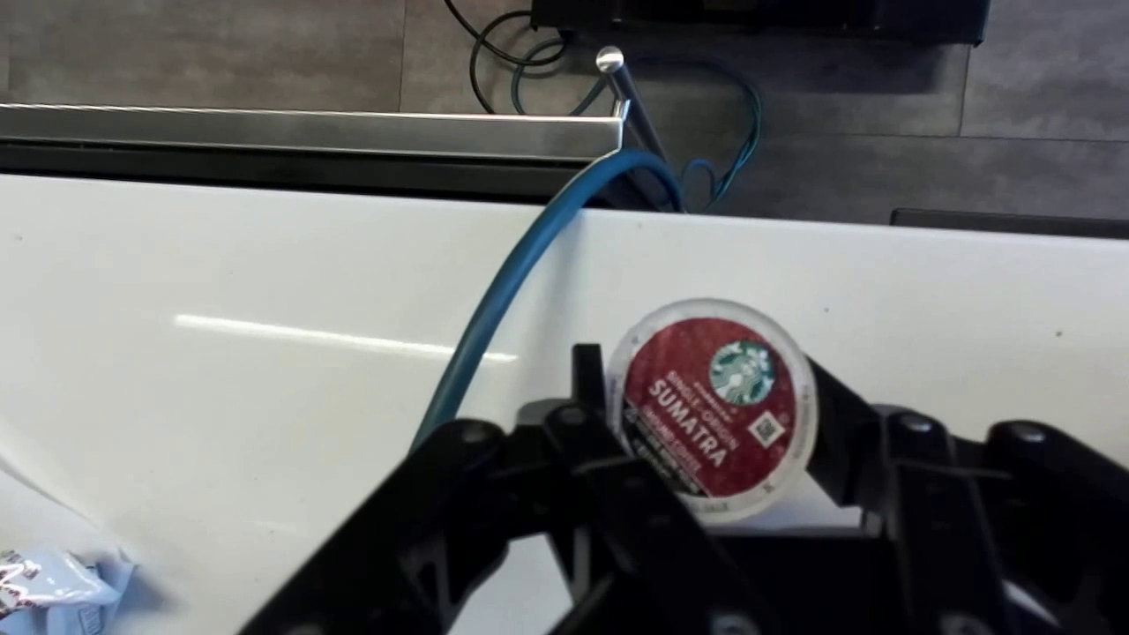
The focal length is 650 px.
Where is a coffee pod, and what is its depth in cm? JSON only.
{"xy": [714, 410], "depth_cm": 14.2}
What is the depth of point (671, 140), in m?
1.10
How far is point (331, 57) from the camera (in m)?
1.22
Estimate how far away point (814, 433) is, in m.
0.14
